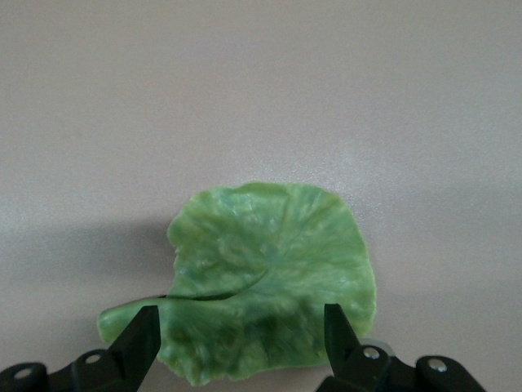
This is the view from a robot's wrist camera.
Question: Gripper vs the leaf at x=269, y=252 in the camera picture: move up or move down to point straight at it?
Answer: Move the hand up.

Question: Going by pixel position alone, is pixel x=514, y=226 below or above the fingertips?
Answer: In the 2D image, pixel x=514, y=226 is above the fingertips.

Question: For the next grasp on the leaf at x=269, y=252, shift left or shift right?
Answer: Going by the photo, right.

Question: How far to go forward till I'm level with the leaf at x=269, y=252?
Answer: 0.5 in ahead.

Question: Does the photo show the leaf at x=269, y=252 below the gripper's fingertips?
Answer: No.

